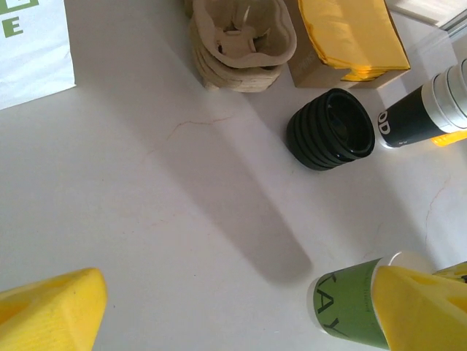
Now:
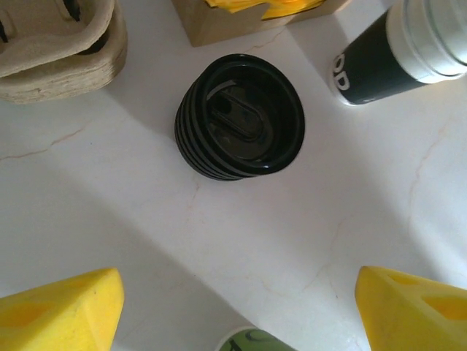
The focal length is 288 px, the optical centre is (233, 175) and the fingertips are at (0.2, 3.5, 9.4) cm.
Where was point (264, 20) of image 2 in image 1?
[341, 81]
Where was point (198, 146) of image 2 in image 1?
[318, 133]
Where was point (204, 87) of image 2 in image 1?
[326, 100]
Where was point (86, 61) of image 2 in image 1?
[268, 72]
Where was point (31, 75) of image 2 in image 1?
[246, 71]
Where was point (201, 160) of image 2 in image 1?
[314, 144]
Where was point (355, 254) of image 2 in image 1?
[389, 250]
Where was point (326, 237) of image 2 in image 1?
[370, 232]
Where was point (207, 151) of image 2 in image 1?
[326, 136]
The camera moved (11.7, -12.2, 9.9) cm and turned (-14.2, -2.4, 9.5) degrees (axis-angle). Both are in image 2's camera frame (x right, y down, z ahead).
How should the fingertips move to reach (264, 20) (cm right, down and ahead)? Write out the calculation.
Match in image 1: (341, 81)
Lens distortion: small
With the camera's turn undone = (341, 81) rotated by (14.2, 2.4, -9.5) degrees = (344, -31)
Disparity in x = 344 - 264 = 80 px
Pixels from centre = 344 - 233 = 111 px
Depth = (focal length * move right - pixels from centre * move ahead) / disparity = (288 * 11.7 - 111 * 9.9) / 80 = (3369.6 - 1098.9) / 80 = 2270.7 / 80 = 28.4 cm
Right of the camera = (x - centre x) * depth / focal length = (264 - 233) * 28.4 / 288 = 3.1 cm
Down from the camera = (y - centre y) * depth / focal length = (20 - 175) * 28.4 / 288 = -15.3 cm
Offset = (right, down, depth) - fingertips = (3.1, -15.3, 28.4) - (0.2, 3.5, 9.4) = (2.9, -18.8, 19.0) cm
Between the fingers? no
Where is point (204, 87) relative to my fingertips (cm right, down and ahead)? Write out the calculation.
Match in image 1: (326, 100)
Lens distortion: small
With the camera's turn undone = (326, 100) rotated by (14.2, 2.4, -9.5) degrees = (329, -3)
Disparity in x = 329 - 204 = 125 px
Pixels from centre = 329 - 233 = 96 px
Depth = (focal length * move right - pixels from centre * move ahead) / disparity = (288 * 11.7 - 96 * 9.9) / 125 = (3369.6 - 950.4) / 125 = 2419.2 / 125 = 19.4 cm
Right of the camera = (x - centre x) * depth / focal length = (204 - 233) * 19.4 / 288 = -2.0 cm
Down from the camera = (y - centre y) * depth / focal length = (87 - 175) * 19.4 / 288 = -5.9 cm
Offset = (right, down, depth) - fingertips = (-2.0, -5.9, 19.4) - (0.2, 3.5, 9.4) = (-2.2, -9.4, 10.0) cm
Between the fingers? no
